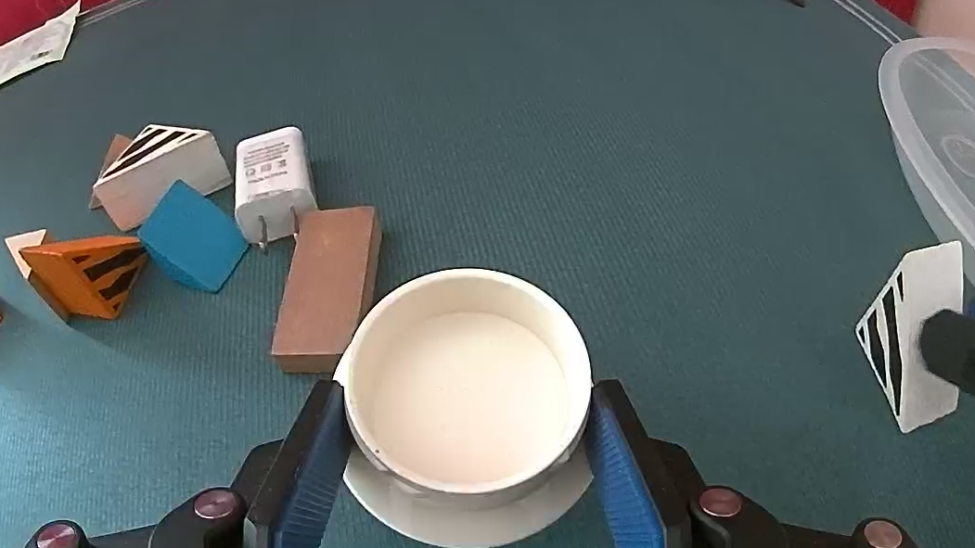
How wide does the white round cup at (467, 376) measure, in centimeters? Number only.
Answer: 5.1
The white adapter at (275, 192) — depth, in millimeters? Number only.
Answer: 199
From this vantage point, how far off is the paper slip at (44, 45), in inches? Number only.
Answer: 15.0
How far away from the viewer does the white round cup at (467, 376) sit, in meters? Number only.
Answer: 0.121
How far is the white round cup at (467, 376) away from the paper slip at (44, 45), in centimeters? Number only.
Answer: 50.5
